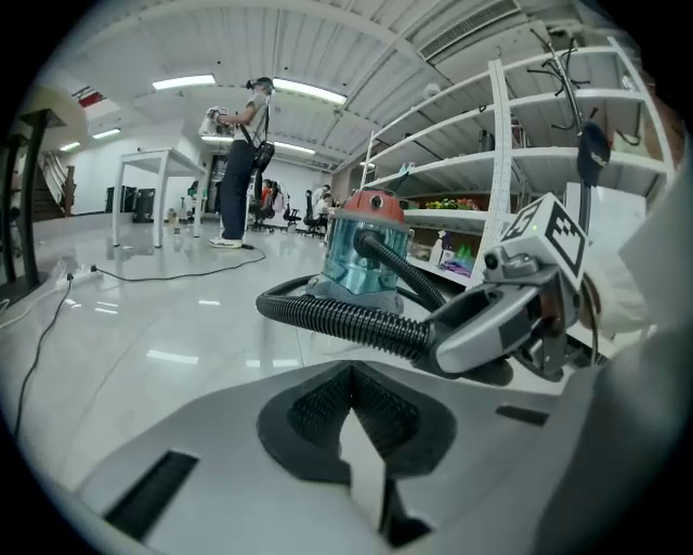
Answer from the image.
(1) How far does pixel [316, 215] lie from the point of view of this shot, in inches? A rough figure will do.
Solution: 154 in.
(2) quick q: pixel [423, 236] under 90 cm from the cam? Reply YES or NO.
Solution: NO.
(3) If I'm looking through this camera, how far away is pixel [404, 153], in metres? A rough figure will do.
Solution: 1.71 m.
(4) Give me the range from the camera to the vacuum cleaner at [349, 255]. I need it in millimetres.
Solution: 512 mm.
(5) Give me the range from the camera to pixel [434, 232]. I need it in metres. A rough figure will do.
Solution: 1.89 m.
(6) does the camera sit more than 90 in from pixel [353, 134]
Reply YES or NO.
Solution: YES.
